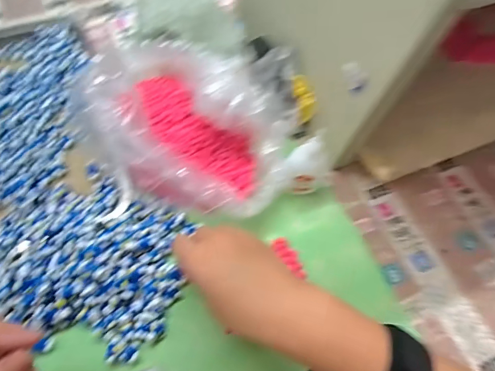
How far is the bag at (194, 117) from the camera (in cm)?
39.7
